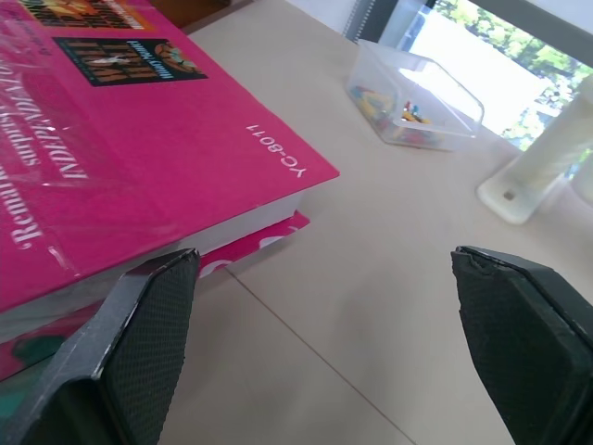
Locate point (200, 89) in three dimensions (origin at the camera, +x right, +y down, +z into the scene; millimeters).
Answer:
(-45, -65, 176)

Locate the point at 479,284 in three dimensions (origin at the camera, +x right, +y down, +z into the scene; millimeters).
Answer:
(44, 14, 85)

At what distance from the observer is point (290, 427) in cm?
12.6

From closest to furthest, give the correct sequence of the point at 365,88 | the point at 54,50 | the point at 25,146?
the point at 25,146, the point at 54,50, the point at 365,88

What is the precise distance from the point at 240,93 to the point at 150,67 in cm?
4.4

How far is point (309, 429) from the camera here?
12.8 cm

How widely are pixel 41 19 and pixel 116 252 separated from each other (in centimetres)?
14.1

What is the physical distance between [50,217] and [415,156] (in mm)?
287

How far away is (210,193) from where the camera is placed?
0.13m

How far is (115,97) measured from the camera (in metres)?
0.15

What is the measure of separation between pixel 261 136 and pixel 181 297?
0.10 metres

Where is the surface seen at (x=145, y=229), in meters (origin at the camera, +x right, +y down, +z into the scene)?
(-0.042, 0.002, 0.105)

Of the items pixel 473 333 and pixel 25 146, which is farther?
pixel 25 146

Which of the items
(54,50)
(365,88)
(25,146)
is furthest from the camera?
(365,88)

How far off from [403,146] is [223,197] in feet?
0.78

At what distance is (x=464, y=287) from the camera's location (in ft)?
0.30

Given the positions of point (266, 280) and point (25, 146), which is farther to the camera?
point (266, 280)

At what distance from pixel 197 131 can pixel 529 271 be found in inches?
4.99

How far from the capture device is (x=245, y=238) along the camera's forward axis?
0.501 feet

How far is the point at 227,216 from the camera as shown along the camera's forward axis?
0.12m

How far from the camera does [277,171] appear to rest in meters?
0.15

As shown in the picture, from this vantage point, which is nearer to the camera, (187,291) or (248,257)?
(187,291)

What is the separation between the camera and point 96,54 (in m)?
0.16
